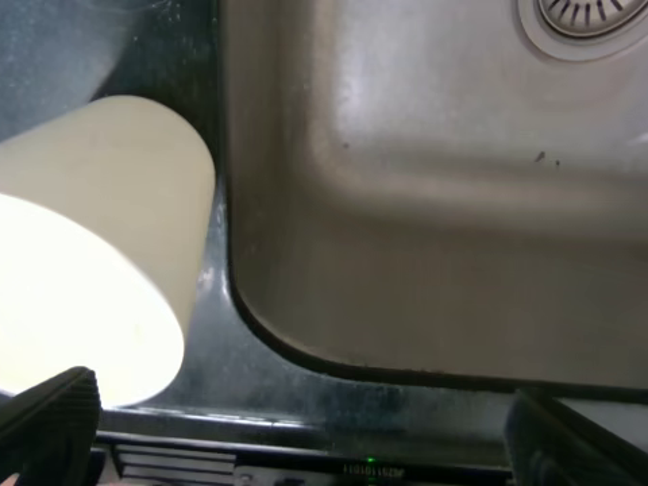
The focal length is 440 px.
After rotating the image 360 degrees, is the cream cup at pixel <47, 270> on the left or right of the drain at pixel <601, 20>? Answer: left
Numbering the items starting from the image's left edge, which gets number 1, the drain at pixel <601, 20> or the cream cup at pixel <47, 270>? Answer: the cream cup
